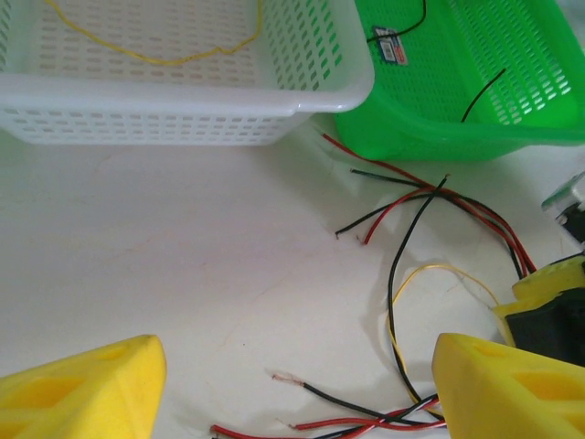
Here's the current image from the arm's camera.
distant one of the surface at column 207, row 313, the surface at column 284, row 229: The surface at column 284, row 229.
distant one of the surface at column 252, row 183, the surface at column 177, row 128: The surface at column 252, row 183.
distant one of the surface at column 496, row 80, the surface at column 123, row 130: The surface at column 496, row 80.
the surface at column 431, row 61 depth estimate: 422 millimeters.
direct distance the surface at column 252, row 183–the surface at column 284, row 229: 46 millimeters.
